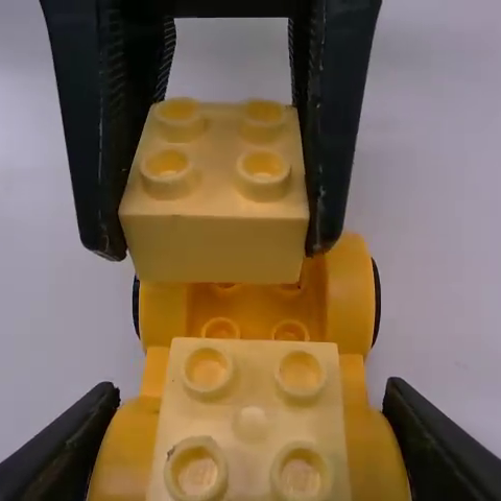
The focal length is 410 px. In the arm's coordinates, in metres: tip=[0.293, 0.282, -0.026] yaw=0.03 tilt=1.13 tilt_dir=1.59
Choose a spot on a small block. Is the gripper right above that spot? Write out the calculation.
Small block: at (249, 424)
Where the gripper would land: (251, 405)
Gap right in the image ≈ 0.000 m
Gap up in the image ≈ -0.012 m
Image right, in the arm's axes = (cos(yaw), sin(yaw)) = (cos(0.03), sin(0.03)) = (1.000, 0.030)
Image up, in the arm's axes = (-sin(yaw), cos(yaw)) = (-0.030, 1.000)
Move = gap right · image right + gap up · image up = 0.000 · (1.000, 0.030) + (-0.012) · (-0.030, 1.000) = (0.000, -0.012) m
New position = tip + move = (0.293, 0.282) + (0.000, -0.012) = (0.293, 0.270) m
Length of the move = √(0.000² + (-0.012)²) = 0.012 m
Lined up (within 0.02 m)? 0.012 < 0.02, so yes
